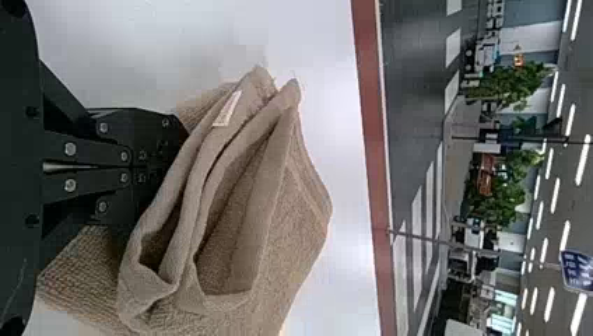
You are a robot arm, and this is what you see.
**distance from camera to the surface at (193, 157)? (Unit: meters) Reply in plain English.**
0.20 meters.

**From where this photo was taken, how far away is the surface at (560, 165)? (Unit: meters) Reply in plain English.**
It's about 6.69 meters away.

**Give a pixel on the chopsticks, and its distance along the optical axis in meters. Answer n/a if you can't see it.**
n/a

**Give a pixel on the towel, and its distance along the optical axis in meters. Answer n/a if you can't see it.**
(280, 231), 0.29 meters

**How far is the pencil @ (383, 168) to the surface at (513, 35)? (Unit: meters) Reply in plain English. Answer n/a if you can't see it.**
n/a

